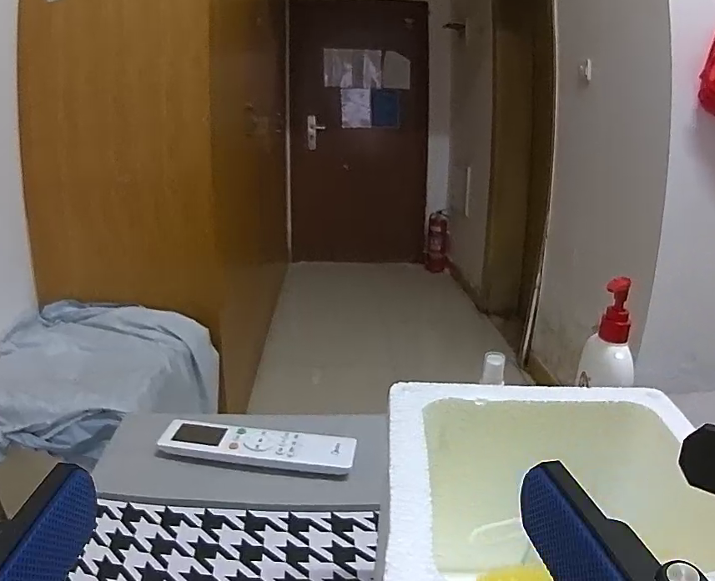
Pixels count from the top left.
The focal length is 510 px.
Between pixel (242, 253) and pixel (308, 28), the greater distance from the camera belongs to pixel (308, 28).
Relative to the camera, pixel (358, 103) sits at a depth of 3.7 metres.
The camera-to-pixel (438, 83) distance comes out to 3.6 metres.
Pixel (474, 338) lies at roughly 2.7 metres from the camera.
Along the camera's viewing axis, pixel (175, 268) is 1.4 metres out.
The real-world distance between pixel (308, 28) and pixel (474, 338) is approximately 2.5 metres.
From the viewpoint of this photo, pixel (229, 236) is 1.5 metres away.
